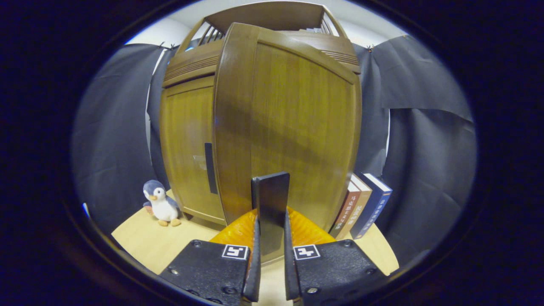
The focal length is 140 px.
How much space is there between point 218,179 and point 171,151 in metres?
0.344

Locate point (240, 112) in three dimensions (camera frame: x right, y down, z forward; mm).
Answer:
(-32, -49, 126)

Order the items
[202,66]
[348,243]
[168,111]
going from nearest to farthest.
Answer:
[348,243] → [202,66] → [168,111]

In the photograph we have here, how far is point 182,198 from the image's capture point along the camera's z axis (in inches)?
16.05

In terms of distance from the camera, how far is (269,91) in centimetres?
12.9

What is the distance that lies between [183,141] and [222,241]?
1.165ft

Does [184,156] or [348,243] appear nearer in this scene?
[348,243]

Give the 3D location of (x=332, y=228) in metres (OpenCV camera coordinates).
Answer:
(0.207, 0.285, 0.375)

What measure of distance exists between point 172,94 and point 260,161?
0.389m

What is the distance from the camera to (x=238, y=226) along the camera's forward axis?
0.101 meters

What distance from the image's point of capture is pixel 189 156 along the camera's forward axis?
0.338m

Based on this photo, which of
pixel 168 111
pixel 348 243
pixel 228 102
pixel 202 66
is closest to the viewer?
pixel 348 243

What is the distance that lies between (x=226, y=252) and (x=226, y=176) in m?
0.091

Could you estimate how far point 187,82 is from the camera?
273 mm

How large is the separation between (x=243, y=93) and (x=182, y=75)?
327mm

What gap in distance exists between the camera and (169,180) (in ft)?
1.269

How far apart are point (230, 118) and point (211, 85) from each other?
9.72 inches

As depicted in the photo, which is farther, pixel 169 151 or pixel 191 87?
pixel 169 151

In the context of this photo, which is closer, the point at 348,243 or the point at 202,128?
the point at 348,243

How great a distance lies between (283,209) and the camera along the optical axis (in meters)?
0.129

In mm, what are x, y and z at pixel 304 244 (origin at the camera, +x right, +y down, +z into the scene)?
(22, 69, 73)

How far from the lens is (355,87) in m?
0.210

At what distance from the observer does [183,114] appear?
0.304 metres
